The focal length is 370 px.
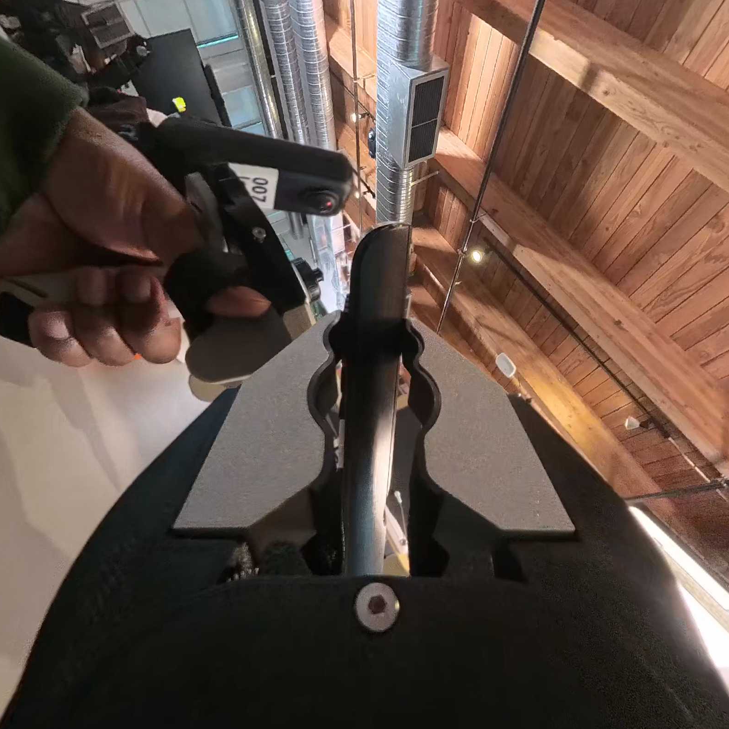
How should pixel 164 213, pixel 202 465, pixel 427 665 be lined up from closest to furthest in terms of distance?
pixel 427 665 < pixel 202 465 < pixel 164 213

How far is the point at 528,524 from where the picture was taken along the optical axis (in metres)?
0.065

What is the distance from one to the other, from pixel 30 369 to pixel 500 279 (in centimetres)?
421.2

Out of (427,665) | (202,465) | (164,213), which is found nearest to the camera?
(427,665)

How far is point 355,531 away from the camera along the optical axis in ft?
0.451

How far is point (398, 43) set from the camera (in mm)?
2377

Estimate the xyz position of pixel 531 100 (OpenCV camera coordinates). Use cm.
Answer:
(125.1, -196.2, 263.5)

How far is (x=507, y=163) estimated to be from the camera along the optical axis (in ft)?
10.199

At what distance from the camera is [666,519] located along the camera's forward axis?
10.321 feet

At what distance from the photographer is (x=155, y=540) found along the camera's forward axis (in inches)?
2.52

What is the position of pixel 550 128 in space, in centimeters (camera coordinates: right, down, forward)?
(137.2, -173.3, 260.0)

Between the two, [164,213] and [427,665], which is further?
[164,213]

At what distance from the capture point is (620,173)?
231.4 cm

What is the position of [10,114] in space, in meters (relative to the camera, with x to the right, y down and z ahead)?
(-0.138, -0.098, 0.148)

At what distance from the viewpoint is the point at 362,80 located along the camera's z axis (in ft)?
13.211

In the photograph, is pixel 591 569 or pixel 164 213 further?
pixel 164 213

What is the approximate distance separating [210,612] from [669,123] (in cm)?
246.9

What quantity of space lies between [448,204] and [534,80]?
5.449 feet

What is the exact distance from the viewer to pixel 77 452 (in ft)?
0.678

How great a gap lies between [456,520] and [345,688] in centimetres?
3.2

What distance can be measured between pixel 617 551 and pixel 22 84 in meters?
0.242

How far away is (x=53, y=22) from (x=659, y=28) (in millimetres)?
4158
